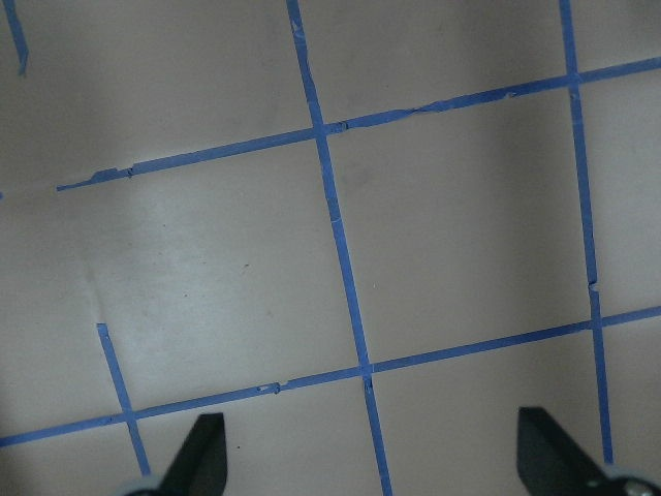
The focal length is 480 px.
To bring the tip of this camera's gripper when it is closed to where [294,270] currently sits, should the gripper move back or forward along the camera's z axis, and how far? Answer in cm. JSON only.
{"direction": "forward", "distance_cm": 30.5}

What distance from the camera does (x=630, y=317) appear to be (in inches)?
19.02

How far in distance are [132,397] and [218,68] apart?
33.3 cm

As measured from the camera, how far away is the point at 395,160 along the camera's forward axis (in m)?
0.447

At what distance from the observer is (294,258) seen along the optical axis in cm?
46.2

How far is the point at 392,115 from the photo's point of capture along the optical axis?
1.440 ft

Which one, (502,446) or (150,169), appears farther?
(502,446)

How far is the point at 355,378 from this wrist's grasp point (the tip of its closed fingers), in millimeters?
337

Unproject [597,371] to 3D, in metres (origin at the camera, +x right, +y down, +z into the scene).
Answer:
(0.271, 0.132, 0.494)

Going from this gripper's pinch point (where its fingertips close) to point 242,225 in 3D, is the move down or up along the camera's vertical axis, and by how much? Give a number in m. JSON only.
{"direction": "up", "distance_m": 0.078}

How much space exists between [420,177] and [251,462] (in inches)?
13.47

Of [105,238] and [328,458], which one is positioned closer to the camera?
[105,238]

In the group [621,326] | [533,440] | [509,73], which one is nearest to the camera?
[533,440]

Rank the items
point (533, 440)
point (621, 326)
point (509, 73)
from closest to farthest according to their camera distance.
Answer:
point (533, 440)
point (509, 73)
point (621, 326)

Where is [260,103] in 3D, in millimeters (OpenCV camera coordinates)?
(-69, -128, 434)

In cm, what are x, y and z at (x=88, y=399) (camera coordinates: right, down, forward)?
(-25.2, 15.7, 48.3)

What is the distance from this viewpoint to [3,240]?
1.476 ft

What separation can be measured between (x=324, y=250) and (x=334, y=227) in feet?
0.078

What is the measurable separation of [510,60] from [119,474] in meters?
0.567

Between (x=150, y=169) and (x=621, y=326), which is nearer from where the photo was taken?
(x=150, y=169)

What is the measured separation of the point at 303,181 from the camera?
44.8cm

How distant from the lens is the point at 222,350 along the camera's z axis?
47.8 cm

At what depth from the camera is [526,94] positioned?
0.439 metres

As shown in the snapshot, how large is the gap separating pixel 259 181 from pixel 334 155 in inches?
2.90

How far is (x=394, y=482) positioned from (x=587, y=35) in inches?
18.94

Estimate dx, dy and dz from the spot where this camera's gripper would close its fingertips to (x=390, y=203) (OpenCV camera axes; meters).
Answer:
(0.041, -0.100, 0.295)

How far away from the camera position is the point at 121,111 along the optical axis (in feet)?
1.416
